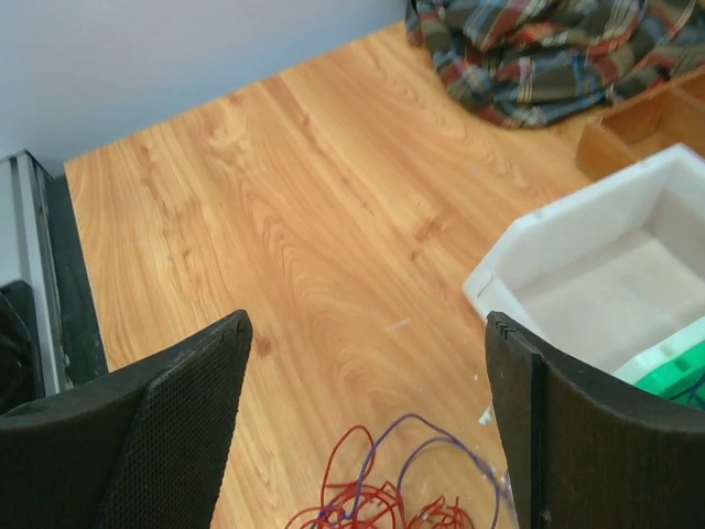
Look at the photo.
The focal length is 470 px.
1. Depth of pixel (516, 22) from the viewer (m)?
0.490 m
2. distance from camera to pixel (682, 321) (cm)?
32.1 cm
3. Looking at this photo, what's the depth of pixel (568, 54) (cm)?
46.8 cm
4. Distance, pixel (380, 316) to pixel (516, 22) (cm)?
35.6 cm
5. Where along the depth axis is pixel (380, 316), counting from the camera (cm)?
37.1 cm
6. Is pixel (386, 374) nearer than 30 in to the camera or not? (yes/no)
yes
